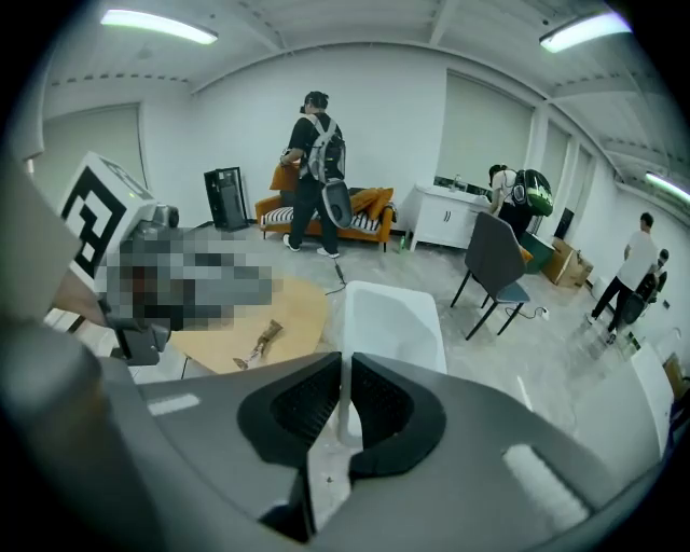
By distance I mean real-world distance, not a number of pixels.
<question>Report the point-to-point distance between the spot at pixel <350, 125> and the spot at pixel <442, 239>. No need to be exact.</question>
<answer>Taking depth into account, the spot at pixel <350, 125> and the spot at pixel <442, 239> are 1.8 metres apart.</answer>
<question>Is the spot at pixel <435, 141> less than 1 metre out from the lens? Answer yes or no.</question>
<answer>No</answer>
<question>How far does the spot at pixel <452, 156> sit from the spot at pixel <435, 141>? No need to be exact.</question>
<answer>The estimated distance from the spot at pixel <452, 156> to the spot at pixel <435, 141> is 0.3 metres.</answer>
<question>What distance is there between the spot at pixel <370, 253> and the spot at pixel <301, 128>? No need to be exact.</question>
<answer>A string stretched from the spot at pixel <370, 253> to the spot at pixel <301, 128> would measure 1.4 metres.</answer>
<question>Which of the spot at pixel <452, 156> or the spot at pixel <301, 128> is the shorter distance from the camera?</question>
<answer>Checking the spot at pixel <452, 156> against the spot at pixel <301, 128>, the one with less depth is the spot at pixel <301, 128>.</answer>
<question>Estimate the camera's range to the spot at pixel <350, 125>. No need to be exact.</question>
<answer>The scene depth at the spot at pixel <350, 125> is 1.6 metres.</answer>
